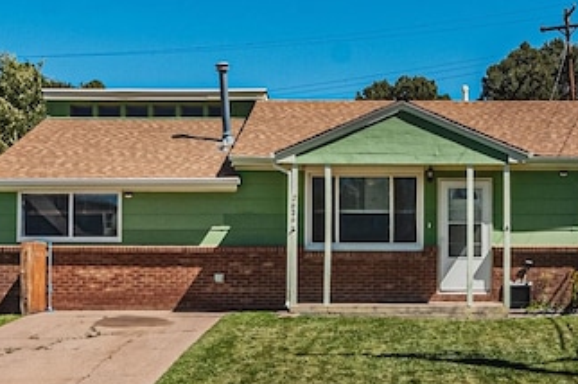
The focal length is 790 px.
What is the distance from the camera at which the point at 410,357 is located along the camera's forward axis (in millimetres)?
9988

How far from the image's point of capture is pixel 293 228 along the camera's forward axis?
14.6m

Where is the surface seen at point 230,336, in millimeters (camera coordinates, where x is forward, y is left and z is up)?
(11972, 870, -2179)

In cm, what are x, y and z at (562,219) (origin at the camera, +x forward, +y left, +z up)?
(1521, -540, -53)

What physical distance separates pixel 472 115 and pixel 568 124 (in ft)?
7.16

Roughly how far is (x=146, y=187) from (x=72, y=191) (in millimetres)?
1509

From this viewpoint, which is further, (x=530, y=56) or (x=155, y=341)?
(x=530, y=56)

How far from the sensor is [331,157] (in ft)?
47.6

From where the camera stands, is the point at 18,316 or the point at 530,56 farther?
the point at 530,56

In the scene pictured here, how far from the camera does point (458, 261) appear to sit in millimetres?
15157

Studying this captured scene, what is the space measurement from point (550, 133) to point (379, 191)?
4.13 metres

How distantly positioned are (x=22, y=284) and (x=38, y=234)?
1.46 meters

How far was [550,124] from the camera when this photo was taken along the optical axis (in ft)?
56.2

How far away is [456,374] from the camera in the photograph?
29.6 ft

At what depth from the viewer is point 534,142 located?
1609 cm

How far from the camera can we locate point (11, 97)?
32.3 metres

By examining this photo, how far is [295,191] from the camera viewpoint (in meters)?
14.6

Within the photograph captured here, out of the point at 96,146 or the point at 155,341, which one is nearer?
the point at 155,341

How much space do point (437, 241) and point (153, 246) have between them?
5536mm

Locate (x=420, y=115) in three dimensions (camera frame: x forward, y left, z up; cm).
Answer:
(1453, -243, 140)

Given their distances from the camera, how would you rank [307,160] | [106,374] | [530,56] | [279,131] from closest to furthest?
[106,374] < [307,160] < [279,131] < [530,56]

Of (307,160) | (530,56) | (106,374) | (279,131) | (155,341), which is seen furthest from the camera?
(530,56)

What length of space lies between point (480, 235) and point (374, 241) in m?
2.10
